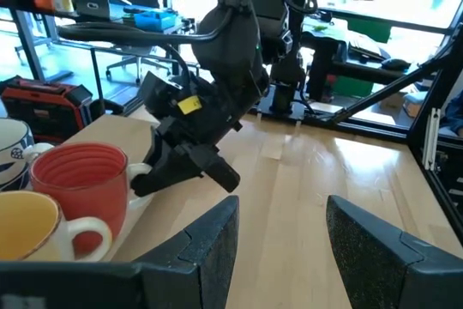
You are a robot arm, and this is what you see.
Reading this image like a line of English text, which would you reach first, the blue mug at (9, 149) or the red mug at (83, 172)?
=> The blue mug.
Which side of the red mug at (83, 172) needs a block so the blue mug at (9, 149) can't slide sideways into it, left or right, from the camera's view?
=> Left.
